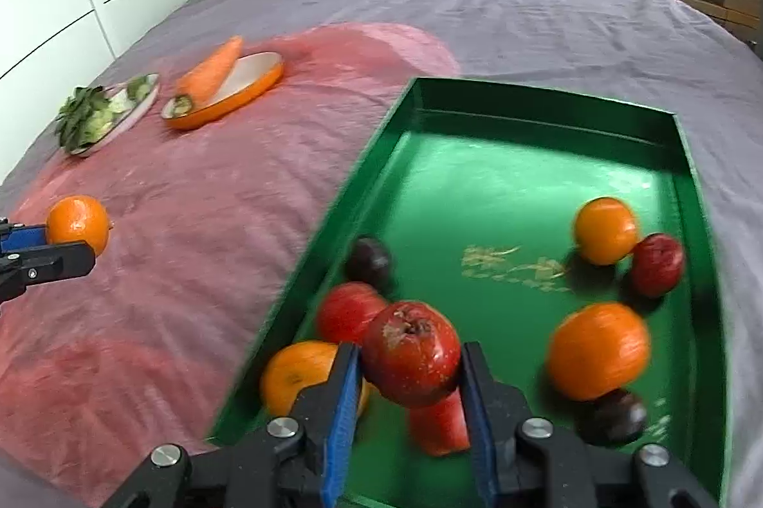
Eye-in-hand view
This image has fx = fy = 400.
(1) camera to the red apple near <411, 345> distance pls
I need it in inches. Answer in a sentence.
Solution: Looking through the camera, the red apple near <411, 345> is about 4.0 in away.
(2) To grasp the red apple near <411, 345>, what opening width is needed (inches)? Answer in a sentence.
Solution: The red apple near <411, 345> is roughly 1.1 in across.
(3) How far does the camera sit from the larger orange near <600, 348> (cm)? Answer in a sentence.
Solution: From where the picture was taken, the larger orange near <600, 348> is about 14.0 cm away.
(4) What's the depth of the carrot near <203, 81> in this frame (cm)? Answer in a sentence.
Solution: Seen from the camera, the carrot near <203, 81> lies at a depth of 40.3 cm.
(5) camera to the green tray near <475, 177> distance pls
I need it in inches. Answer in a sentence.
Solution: Along the camera's viewing axis, the green tray near <475, 177> is 10.4 in out.
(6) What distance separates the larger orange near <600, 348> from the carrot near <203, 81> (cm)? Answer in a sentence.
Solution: A string stretched from the larger orange near <600, 348> to the carrot near <203, 81> would measure 48.3 cm.
